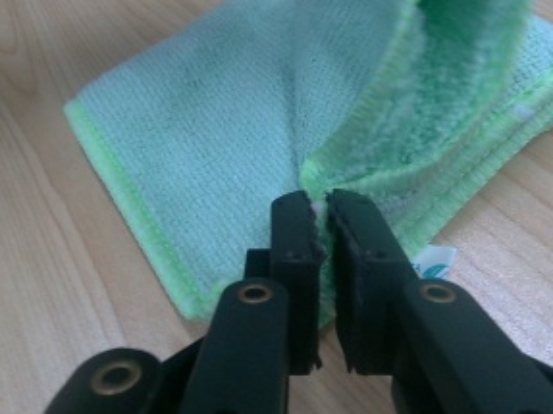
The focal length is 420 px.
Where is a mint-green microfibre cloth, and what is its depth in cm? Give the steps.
Position in the image: (367, 81)
Endpoints: (136, 235), (531, 3)
Span in pixels = √((531 − 136)² + (235 − 3)²) = 458 px
Real span ≈ 10.9 cm
Depth = focal length × real span / span in pixels = 420 × 10.9 / 458 = 10.0 cm
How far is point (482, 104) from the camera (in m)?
0.09
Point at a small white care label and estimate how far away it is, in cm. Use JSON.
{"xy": [432, 264], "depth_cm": 9.6}
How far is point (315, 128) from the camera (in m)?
0.11
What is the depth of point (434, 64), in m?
0.10
